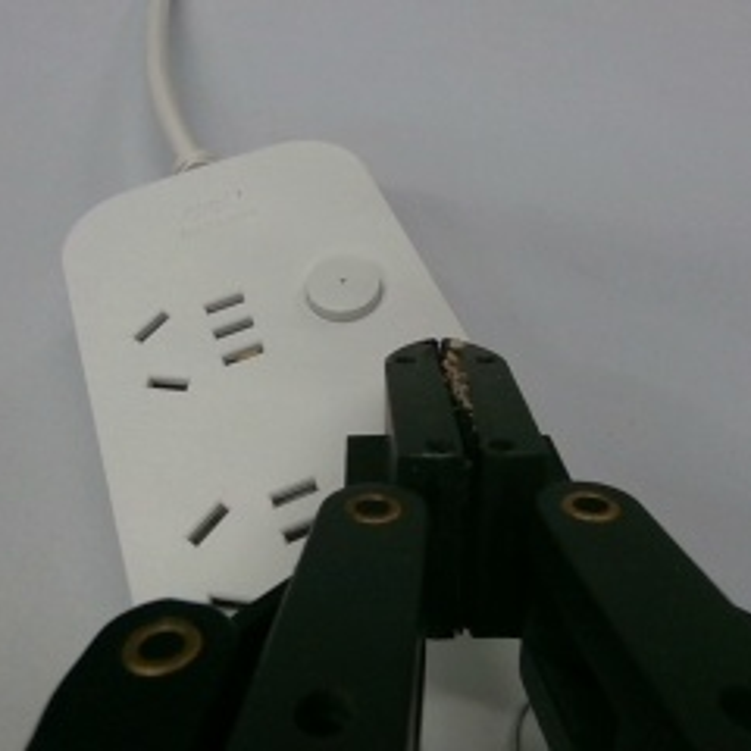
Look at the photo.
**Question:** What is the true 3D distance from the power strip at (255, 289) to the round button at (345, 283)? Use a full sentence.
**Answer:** Between the power strip at (255, 289) and the round button at (345, 283), the distance is 1.8 cm.

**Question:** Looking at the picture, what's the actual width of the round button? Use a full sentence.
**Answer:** Width-wise, the round button comes in at 1.4 cm.

